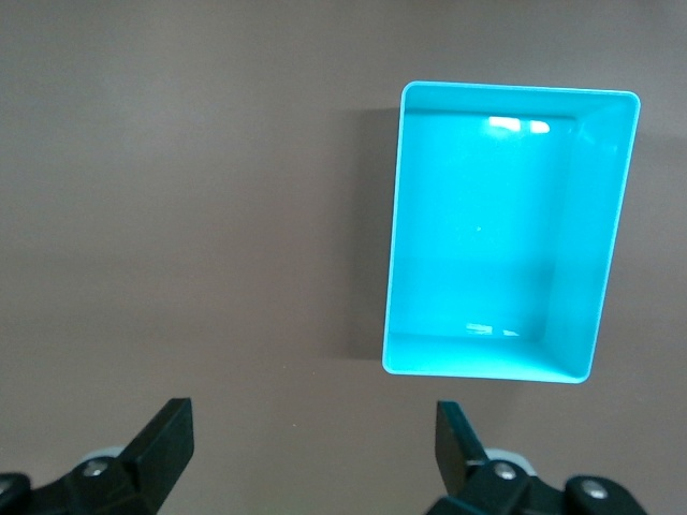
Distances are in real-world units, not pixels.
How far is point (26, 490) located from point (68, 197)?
1.822 ft

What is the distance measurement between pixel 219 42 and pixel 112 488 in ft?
1.74

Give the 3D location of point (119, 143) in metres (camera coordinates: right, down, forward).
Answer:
(-0.294, -0.151, 0.536)

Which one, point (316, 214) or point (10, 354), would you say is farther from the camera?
point (10, 354)

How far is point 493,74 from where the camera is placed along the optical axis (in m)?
0.51

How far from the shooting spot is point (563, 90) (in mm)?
409

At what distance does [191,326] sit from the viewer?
0.58 m

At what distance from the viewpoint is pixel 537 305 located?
56.2 centimetres

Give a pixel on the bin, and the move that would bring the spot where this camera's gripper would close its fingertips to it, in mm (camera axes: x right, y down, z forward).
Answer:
[505, 231], offset (219, -97, 380)

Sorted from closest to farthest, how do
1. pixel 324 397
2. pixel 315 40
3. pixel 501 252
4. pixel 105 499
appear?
pixel 105 499, pixel 315 40, pixel 501 252, pixel 324 397

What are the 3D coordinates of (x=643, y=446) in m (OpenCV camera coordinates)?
(0.435, 0.275, 0.602)

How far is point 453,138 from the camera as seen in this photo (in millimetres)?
523

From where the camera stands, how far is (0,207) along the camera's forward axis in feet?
1.83

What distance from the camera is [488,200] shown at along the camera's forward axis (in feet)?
1.76

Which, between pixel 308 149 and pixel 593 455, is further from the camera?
pixel 593 455

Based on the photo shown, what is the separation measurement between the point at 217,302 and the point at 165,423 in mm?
464

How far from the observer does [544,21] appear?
0.49m

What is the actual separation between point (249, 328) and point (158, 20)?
0.41 metres
